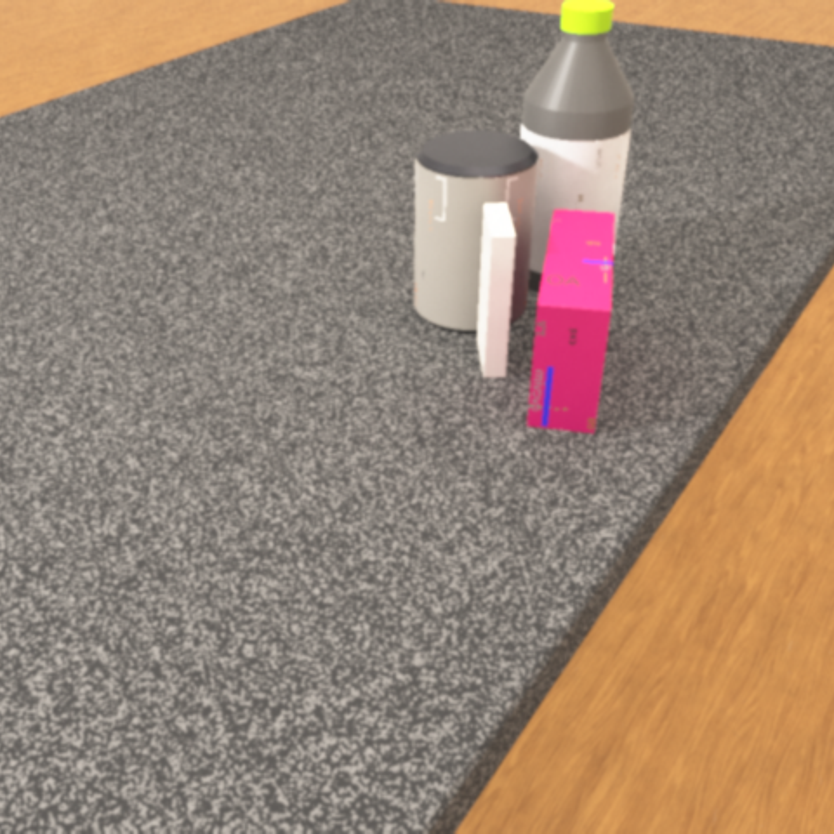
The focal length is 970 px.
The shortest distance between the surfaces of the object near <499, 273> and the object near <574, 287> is 0.7 inches.
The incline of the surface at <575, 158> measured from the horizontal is 90 deg.
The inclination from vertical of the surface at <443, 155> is 88 deg.
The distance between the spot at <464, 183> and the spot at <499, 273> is 2.5 inches.
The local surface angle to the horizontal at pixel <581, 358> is 90 deg.
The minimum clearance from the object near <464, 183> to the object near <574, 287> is 0.5 inches.
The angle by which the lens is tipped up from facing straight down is 55 deg.
